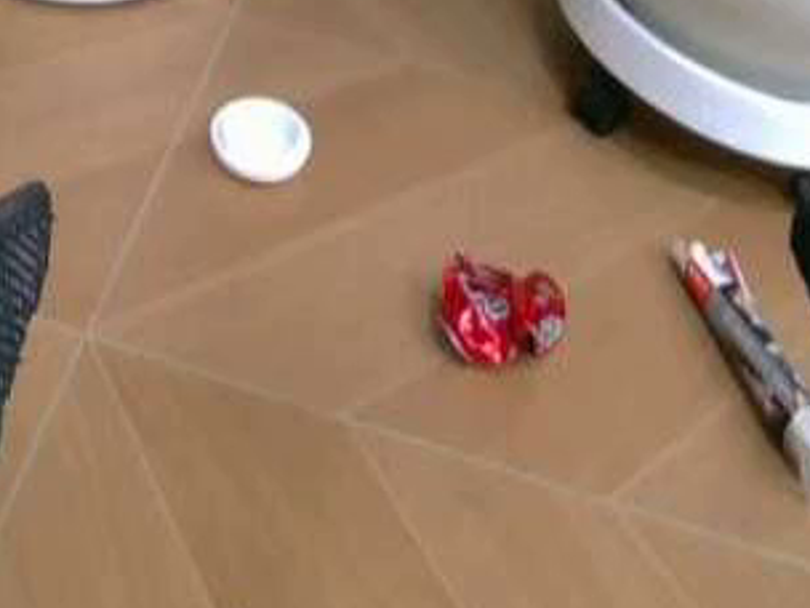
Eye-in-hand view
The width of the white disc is 9.7 centimetres.
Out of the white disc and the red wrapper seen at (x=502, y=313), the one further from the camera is the white disc.
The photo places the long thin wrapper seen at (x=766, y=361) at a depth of 67.6 centimetres.
